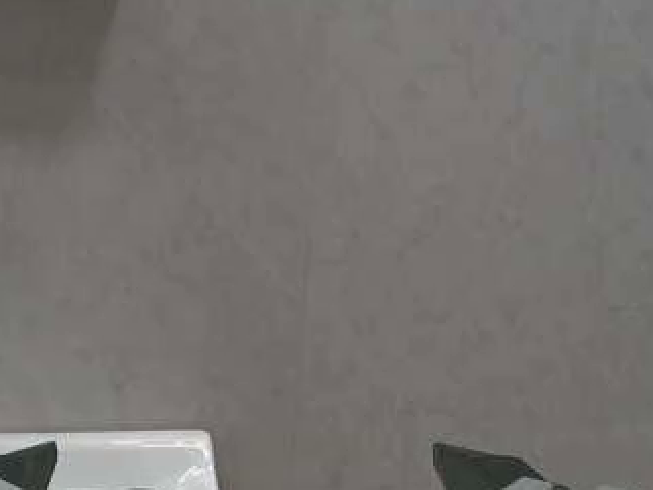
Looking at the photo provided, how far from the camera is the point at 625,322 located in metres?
0.765

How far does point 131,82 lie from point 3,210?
13.8cm

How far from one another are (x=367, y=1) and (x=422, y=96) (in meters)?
0.088

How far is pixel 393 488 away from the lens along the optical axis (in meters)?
0.726

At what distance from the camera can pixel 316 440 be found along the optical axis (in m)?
0.694

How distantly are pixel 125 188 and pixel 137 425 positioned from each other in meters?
0.199

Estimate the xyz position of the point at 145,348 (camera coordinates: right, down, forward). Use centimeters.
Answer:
(-14.8, 8.5, 63.2)

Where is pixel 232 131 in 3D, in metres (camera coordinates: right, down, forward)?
(-0.075, -0.089, 0.623)

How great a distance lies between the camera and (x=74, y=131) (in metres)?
0.585

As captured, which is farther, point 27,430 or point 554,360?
point 554,360

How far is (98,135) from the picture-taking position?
59.1 centimetres

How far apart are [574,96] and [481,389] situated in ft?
0.869

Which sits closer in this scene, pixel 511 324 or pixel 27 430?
pixel 27 430

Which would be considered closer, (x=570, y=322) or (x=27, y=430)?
(x=27, y=430)

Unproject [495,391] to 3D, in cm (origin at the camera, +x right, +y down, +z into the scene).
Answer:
(14.9, 13.3, 73.8)

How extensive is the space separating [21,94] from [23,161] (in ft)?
0.164

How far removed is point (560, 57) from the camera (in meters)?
0.698

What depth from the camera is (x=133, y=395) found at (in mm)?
636

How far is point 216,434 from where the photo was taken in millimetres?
665

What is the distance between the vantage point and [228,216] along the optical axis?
2.080 feet

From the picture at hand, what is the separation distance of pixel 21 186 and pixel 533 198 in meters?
0.428
